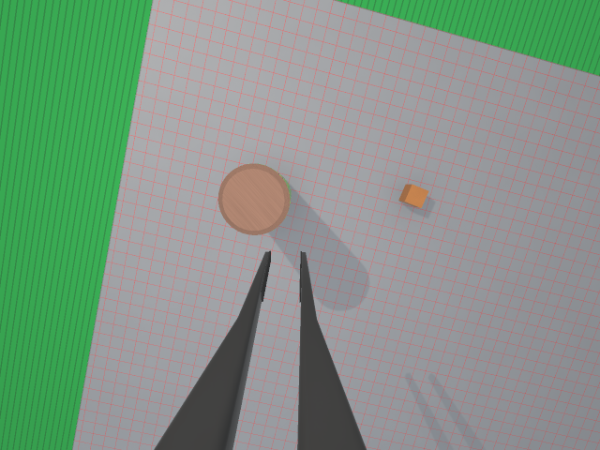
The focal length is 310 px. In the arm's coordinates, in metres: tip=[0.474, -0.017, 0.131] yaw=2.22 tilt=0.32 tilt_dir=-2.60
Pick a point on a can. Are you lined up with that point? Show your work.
Can: pixel (254, 199)
Going straight down, the gripper lands at: (289, 218)
Gap right in the picture ~ -0.025 m
Gap up in the picture ~ 0.029 m
Picture right, in the arm's axes = (cos(yaw), sin(yaw)) = (cos(2.22), sin(2.22)) = (-0.605, 0.797)
Picture up, in the arm's axes = (-sin(yaw), cos(yaw)) = (-0.797, -0.605)
Move = gap right * picture right + gap up * picture up = -0.025 * (-0.605, 0.797) + 0.029 * (-0.797, -0.605) = (-0.008, -0.037) m
Target = tip + move = (0.474, -0.017) + (-0.008, -0.037) = (0.466, -0.054) m
Distance to move = sqrt((-0.008)**2 + (-0.037)**2) = 0.038 m
Lined up (within 0.02 m)? 0.038 >= 0.02, so no
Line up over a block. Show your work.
Block: pixel (413, 195)
Going straight down, the gripper lands at: (289, 218)
Gap right in the picture ~ 0.137 m
Gap up in the picture ~ 0.029 m
Picture right, in the arm's axes = (cos(yaw), sin(yaw)) = (cos(2.22), sin(2.22)) = (-0.605, 0.797)
Picture up, in the arm's axes = (-sin(yaw), cos(yaw)) = (-0.797, -0.605)
Move = gap right * picture right + gap up * picture up = 0.137 * (-0.605, 0.797) + 0.029 * (-0.797, -0.605) = (-0.106, 0.092) m
Target = tip + move = (0.474, -0.017) + (-0.106, 0.092) = (0.368, 0.075) m
Distance to move = sqrt((-0.106)**2 + 0.092**2) = 0.140 m
Lined up to begin with (within 0.02 m)? 0.140 >= 0.02, so no
